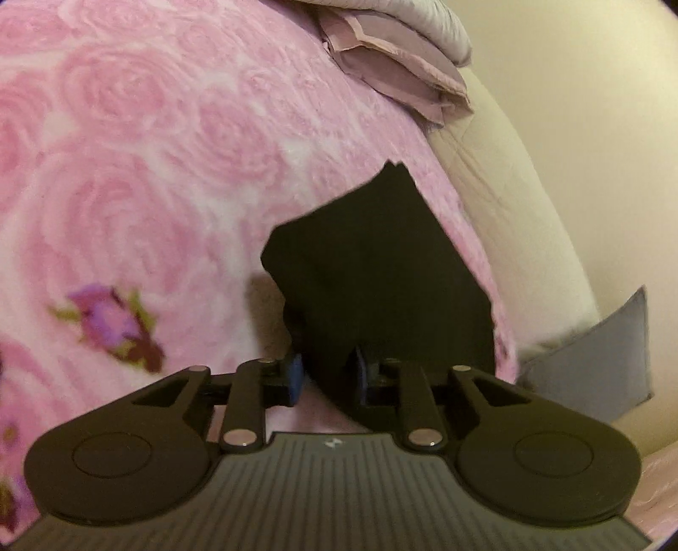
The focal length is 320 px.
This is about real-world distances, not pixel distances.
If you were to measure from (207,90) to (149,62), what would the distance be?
0.06 meters

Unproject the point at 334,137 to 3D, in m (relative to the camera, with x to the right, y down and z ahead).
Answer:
(0.001, -0.182, 0.401)

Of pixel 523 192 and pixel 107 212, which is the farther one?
pixel 523 192

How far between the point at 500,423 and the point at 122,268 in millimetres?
159

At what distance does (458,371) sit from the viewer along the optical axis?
3.57 inches

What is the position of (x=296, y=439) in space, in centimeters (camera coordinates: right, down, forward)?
(-0.8, 3.6, 6.2)

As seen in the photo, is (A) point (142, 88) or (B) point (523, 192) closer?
(A) point (142, 88)

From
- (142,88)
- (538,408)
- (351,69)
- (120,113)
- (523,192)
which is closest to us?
(538,408)

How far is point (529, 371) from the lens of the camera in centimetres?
64.5

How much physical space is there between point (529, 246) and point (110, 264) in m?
0.85

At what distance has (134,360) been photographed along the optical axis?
115 mm

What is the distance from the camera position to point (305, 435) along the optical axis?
0.06 metres

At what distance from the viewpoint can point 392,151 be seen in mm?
572

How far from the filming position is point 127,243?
5.31 inches

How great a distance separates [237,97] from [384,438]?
31.8 cm

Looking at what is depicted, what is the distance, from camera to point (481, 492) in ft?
0.14

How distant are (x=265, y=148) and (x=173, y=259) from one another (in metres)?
0.16

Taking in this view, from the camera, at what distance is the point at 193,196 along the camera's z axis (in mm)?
183

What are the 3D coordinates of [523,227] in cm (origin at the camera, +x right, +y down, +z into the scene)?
(49.8, -11.7, 71.8)

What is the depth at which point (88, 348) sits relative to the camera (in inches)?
3.96

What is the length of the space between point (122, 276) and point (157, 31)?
0.28 metres

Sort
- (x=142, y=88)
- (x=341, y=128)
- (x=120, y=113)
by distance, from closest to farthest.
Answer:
1. (x=120, y=113)
2. (x=142, y=88)
3. (x=341, y=128)

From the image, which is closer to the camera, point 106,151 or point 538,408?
point 538,408
